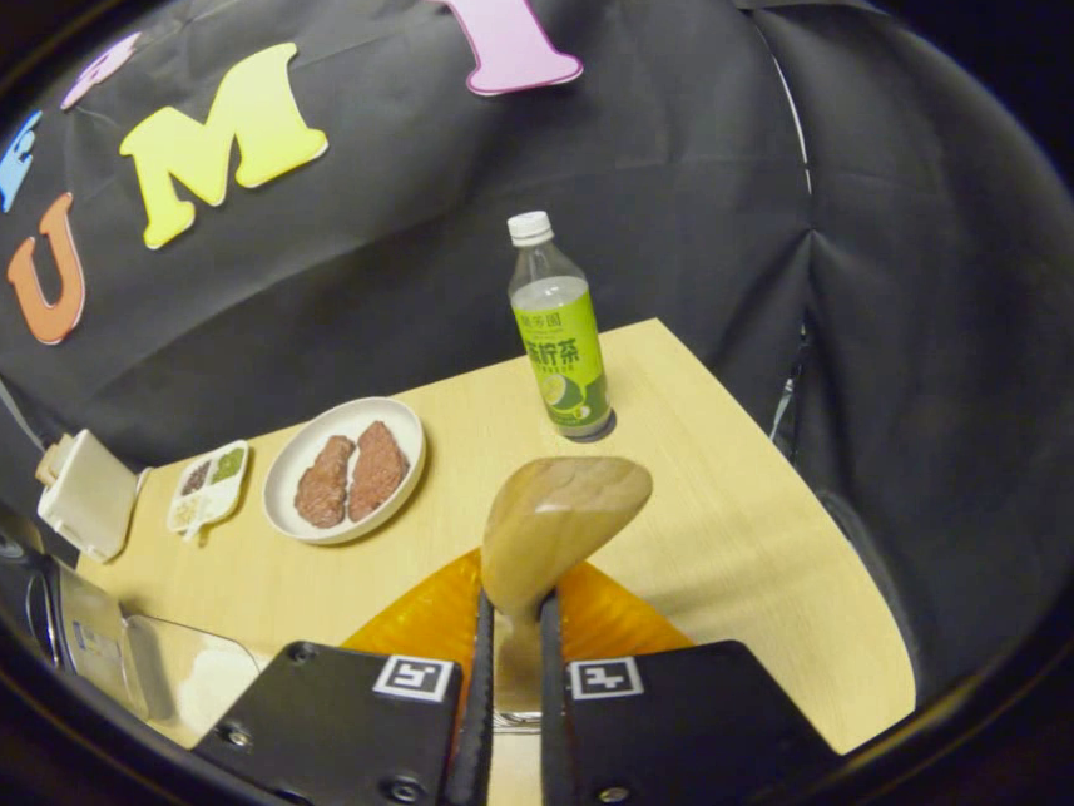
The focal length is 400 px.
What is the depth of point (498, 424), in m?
0.408
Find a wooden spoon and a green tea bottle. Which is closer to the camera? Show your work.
Wooden spoon: at (565, 517), depth: about 7.9 cm
Green tea bottle: at (562, 335), depth: about 29.0 cm
Depths: 7.9 < 29.0
Closer: wooden spoon
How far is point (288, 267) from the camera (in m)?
0.504
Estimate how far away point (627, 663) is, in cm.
6.4
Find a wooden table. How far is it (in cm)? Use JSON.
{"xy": [716, 535], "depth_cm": 24.3}
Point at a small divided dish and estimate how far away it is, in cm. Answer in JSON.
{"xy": [208, 485], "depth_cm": 42.2}
